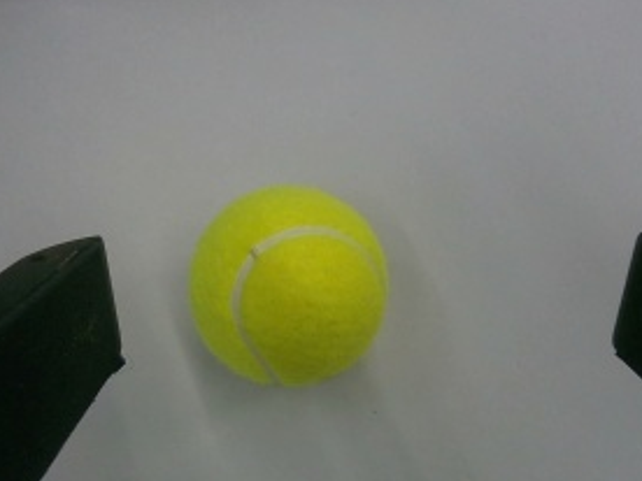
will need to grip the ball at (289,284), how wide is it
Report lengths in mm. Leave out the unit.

61

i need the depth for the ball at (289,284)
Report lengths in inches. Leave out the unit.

5.6

